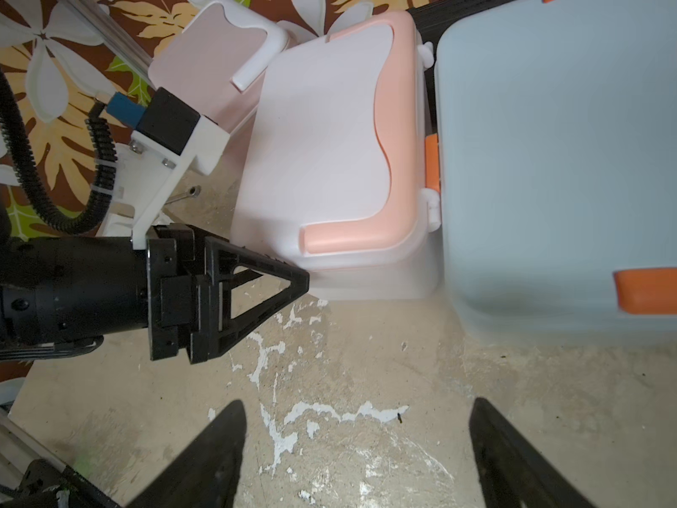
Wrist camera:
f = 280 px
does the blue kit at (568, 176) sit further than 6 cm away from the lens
Yes
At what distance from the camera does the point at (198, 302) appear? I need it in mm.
168 mm, roughly.
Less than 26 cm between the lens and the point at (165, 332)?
Yes
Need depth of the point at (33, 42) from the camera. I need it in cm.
The point at (33, 42) sits about 57.8 cm away.
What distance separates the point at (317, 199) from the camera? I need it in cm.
Roughly 20.8 cm from the viewpoint.
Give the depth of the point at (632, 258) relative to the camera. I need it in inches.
Estimated at 4.7 in.
